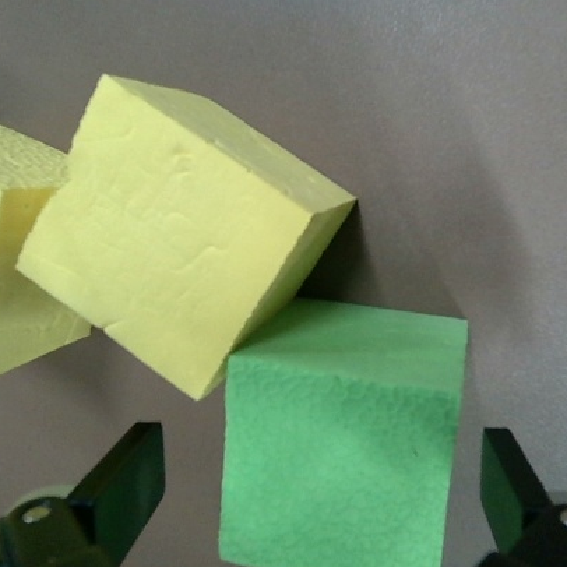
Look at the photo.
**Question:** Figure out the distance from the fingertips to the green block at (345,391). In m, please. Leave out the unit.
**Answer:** 0.042

